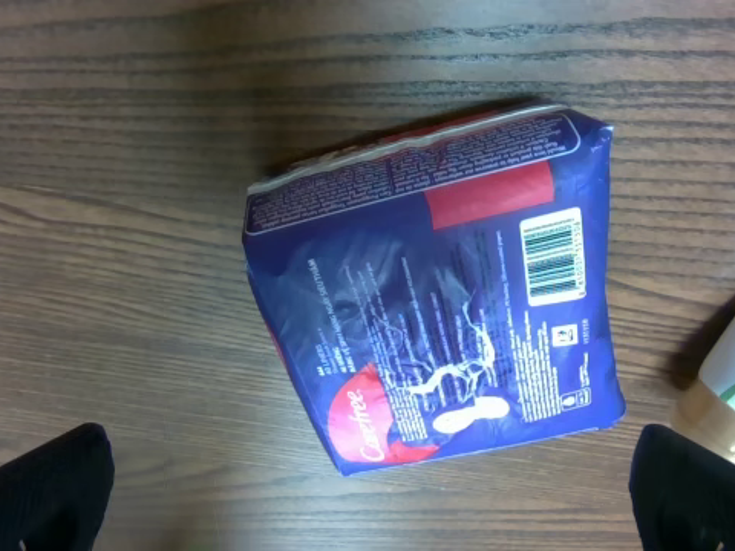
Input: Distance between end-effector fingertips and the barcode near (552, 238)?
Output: 9.6 cm from the fingertips.
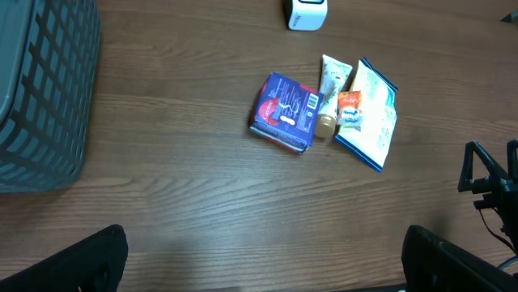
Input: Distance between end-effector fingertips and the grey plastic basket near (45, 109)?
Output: 31.5 cm from the fingertips.
